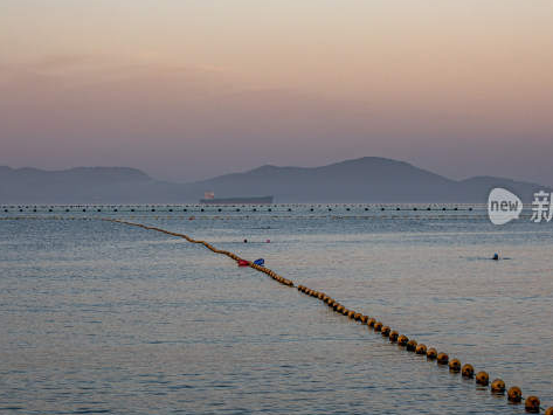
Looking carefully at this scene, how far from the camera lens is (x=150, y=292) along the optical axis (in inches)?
1889

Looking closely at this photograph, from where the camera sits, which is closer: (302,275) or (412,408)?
(412,408)

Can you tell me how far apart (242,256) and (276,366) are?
163ft

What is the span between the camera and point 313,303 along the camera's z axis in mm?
43625

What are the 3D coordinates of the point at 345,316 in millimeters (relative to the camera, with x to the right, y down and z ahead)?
(2724, 4296, 38778)

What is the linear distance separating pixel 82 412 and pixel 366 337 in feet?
44.8

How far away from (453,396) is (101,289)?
29.7 meters

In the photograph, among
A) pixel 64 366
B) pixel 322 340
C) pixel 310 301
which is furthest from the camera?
pixel 310 301

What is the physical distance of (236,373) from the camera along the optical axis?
26.0 m

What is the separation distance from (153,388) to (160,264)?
144ft

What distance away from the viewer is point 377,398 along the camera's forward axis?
75.9 ft

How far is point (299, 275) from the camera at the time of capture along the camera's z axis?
5906cm

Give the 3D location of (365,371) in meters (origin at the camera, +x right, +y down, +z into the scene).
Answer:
(2.41, 4.45, 26.69)

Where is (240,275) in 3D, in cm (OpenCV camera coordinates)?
(-217, 407, 5882)

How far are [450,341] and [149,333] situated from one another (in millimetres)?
10156

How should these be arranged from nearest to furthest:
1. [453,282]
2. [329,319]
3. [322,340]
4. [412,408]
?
[412,408] → [322,340] → [329,319] → [453,282]

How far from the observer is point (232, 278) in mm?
56325

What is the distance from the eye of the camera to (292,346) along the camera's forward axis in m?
30.8

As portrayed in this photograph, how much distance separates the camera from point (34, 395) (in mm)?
23397

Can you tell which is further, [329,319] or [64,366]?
[329,319]

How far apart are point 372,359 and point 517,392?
640 centimetres

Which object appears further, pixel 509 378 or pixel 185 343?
pixel 185 343

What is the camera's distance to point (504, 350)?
29.9m
